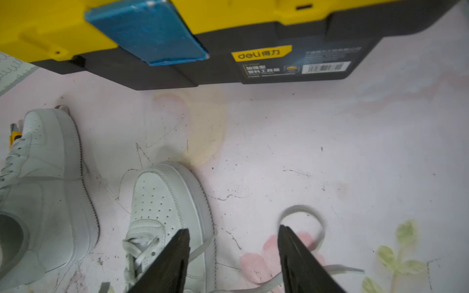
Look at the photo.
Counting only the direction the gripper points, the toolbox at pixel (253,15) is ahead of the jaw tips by 51 millimeters.
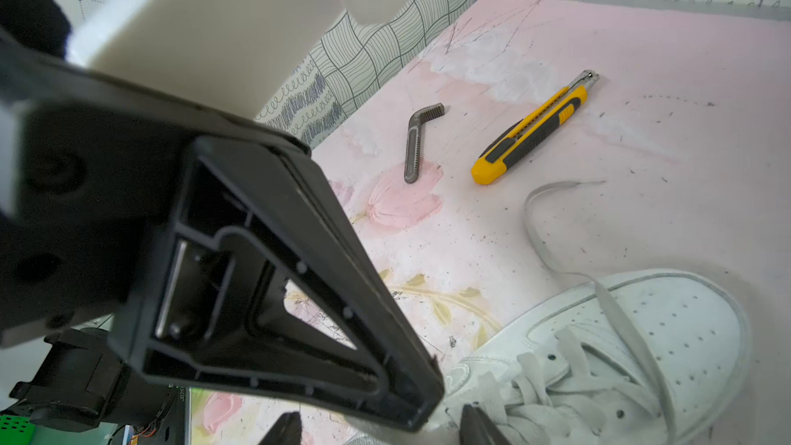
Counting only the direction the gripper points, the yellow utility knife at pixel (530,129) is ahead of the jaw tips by 267 millimeters.
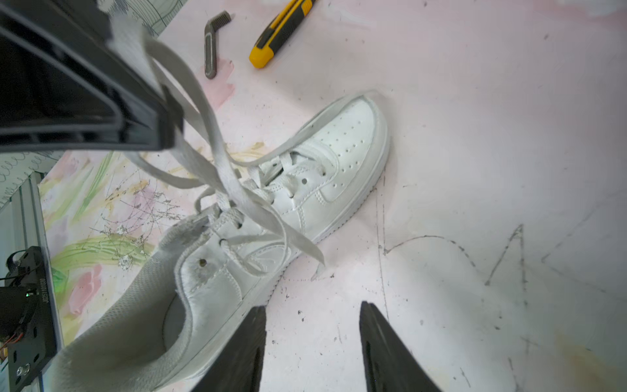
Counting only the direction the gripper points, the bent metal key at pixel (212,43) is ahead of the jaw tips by 367 millimeters.
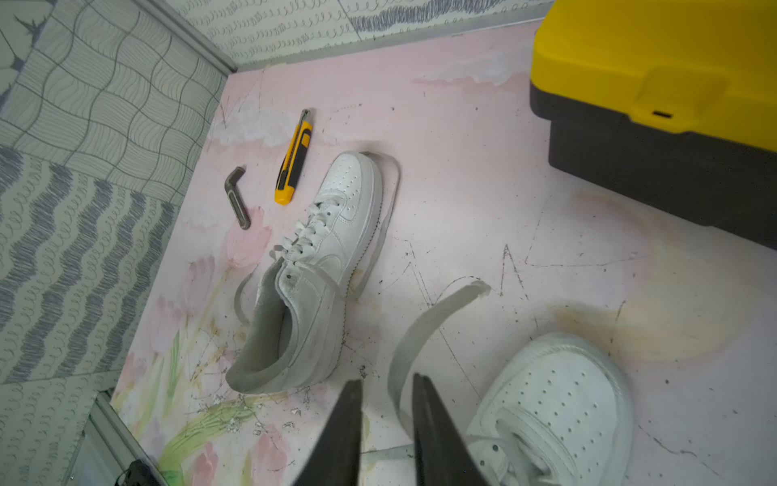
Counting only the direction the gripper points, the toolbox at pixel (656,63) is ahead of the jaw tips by 86 millimeters.
